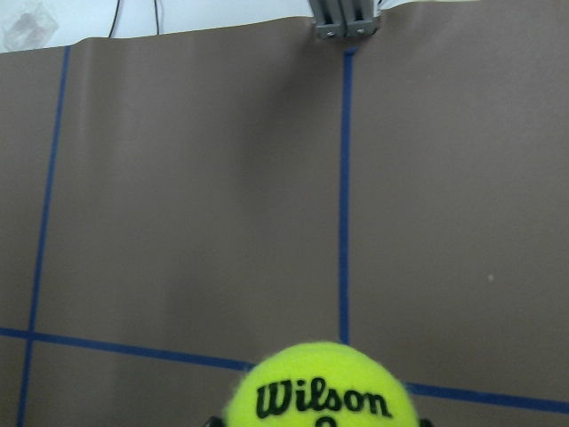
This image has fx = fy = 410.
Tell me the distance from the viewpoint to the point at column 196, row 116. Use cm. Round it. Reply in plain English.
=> The camera is separated from the point at column 196, row 116 by 50 centimetres.
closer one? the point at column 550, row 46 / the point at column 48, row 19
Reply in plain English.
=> Of the point at column 550, row 46 and the point at column 48, row 19, the lower depth value goes to the point at column 550, row 46.
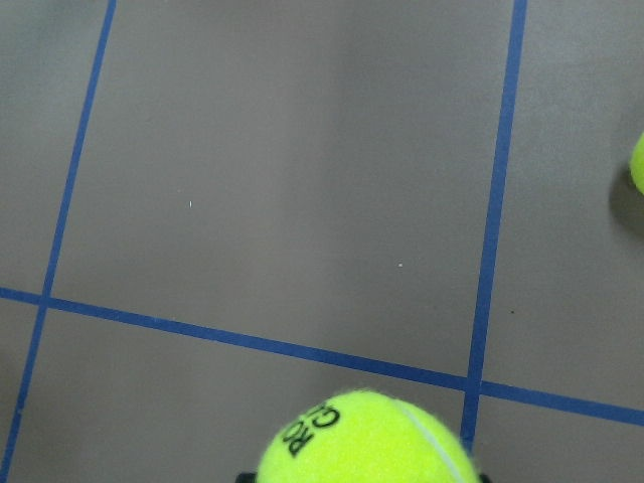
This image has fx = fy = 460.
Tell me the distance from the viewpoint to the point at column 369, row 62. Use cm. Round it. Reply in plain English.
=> The camera is separated from the point at column 369, row 62 by 40 centimetres.
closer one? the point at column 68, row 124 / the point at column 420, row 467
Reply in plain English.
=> Of the point at column 68, row 124 and the point at column 420, row 467, the lower depth value goes to the point at column 420, row 467.
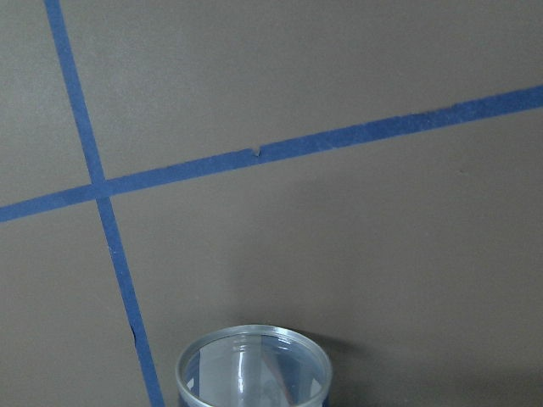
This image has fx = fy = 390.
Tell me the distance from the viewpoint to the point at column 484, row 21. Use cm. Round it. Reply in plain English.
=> The camera is separated from the point at column 484, row 21 by 19 centimetres.
